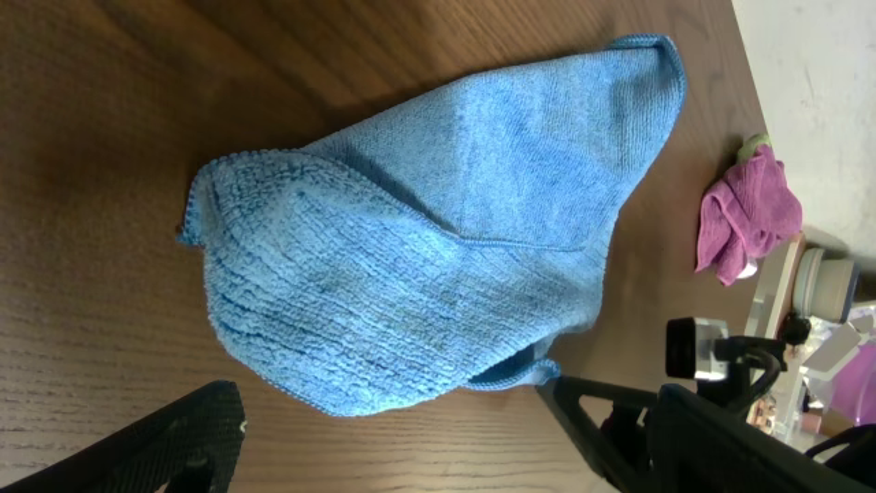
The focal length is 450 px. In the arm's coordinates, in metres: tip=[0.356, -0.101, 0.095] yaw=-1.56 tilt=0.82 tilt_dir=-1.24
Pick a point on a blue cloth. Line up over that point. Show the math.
Blue cloth: at (403, 240)
Going straight down, the gripper lands at: (265, 306)
Gap right in the image ≈ 0.065 m
Gap up in the image ≈ 0.013 m
Image right, in the arm's axes = (cos(yaw), sin(yaw)) = (cos(-1.56), sin(-1.56)) = (0.011, -1.000)
Image up, in the arm's axes = (-sin(yaw), cos(yaw)) = (1.000, 0.011)
Move = gap right × image right + gap up × image up = 0.065 × (0.011, -1.000) + 0.013 × (1.000, 0.011) = (0.014, -0.065) m
New position = tip + move = (0.356, -0.101) + (0.014, -0.065) = (0.370, -0.166) m
Distance to move = √(0.014² + (-0.065)²) = 0.066 m
Lined up to begin with (within 0.02 m)? 0.066 ≥ 0.02, so no
